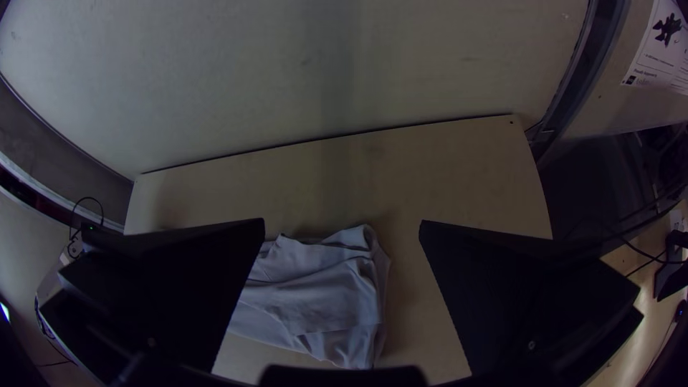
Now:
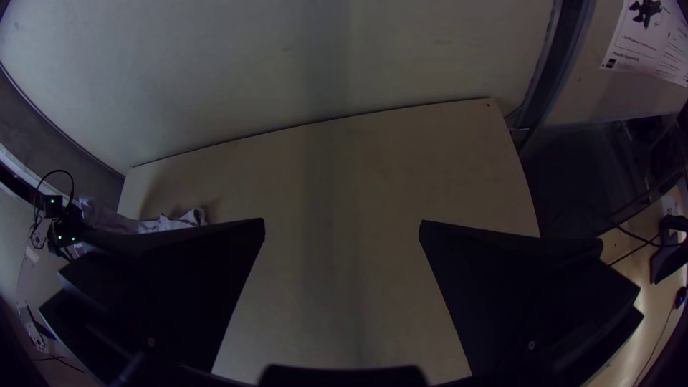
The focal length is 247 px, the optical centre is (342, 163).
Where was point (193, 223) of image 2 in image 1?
hidden
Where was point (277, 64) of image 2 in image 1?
[292, 79]
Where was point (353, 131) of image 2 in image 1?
[372, 148]
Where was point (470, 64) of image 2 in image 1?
[495, 80]
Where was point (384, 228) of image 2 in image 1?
[403, 253]
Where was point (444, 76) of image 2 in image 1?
[468, 92]
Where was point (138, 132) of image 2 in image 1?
[145, 141]
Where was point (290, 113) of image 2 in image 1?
[305, 127]
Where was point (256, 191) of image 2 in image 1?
[271, 209]
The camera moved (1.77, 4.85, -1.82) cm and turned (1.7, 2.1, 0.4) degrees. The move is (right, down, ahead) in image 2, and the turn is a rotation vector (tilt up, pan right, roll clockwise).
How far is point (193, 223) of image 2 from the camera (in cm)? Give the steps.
Same point in image 1: hidden, so can't triangulate
Estimated depth ≈ 48.4 cm
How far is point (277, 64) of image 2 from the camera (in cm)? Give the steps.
Same point in image 1: (292, 79)
Lens distortion: too large to triangulate
Estimated depth ≈ 40.6 cm
